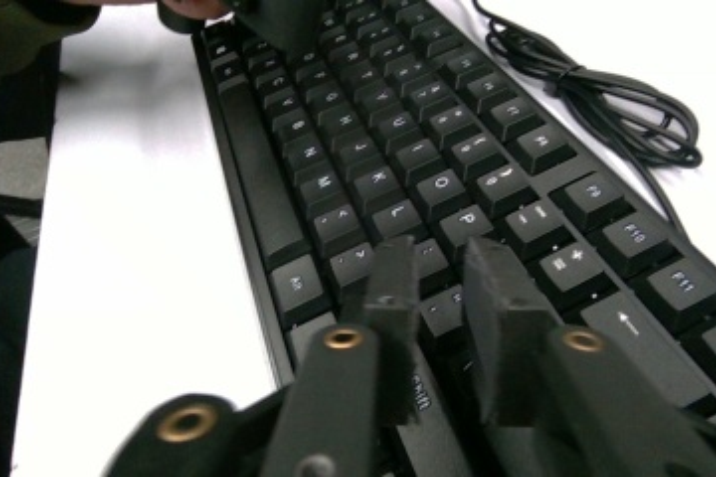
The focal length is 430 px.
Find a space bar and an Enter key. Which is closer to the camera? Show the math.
Space bar: at (283, 243), depth ~ 15.2 cm
Enter key: at (613, 315), depth ~ 11.6 cm
Compare the depths: 11.6 < 15.2
Answer: Enter key
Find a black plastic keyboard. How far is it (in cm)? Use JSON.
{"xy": [388, 142], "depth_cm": 17.1}
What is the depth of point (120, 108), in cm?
25.0
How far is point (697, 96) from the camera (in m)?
0.187
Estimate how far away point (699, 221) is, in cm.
15.0
